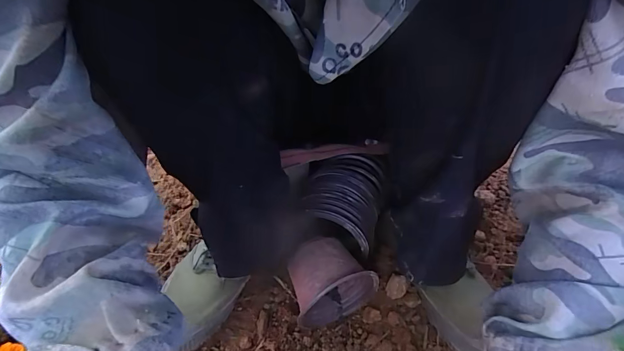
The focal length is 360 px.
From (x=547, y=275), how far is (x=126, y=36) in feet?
1.193

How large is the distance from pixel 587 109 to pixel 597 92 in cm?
1.2

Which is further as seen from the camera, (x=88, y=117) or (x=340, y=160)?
(x=340, y=160)

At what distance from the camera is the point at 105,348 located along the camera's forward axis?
19.7cm

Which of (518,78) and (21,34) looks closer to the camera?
(21,34)

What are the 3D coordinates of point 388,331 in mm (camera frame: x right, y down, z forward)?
(95, 193, 447)

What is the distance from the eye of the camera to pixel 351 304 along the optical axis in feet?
1.511

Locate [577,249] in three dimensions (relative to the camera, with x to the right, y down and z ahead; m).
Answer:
(0.185, 0.051, 0.251)

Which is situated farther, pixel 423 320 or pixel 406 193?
pixel 423 320

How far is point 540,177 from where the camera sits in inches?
10.71

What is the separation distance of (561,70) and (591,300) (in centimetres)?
15.2

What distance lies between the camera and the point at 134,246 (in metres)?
0.245

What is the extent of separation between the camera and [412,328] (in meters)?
0.442

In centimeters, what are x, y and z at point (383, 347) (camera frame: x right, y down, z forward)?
(8.6, 20.9, 43.7)

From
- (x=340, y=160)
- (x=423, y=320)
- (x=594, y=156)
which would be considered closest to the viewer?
(x=594, y=156)

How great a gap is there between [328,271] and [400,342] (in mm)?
138

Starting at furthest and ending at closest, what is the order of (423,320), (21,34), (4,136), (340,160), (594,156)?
(340,160) > (423,320) > (594,156) > (4,136) > (21,34)

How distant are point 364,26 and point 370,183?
304 millimetres

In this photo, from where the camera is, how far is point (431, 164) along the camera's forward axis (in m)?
0.296

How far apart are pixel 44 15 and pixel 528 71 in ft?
0.905

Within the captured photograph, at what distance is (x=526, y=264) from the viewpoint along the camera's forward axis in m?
0.280

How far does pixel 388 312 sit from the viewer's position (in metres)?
0.453

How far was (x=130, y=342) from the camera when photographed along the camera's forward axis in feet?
0.652
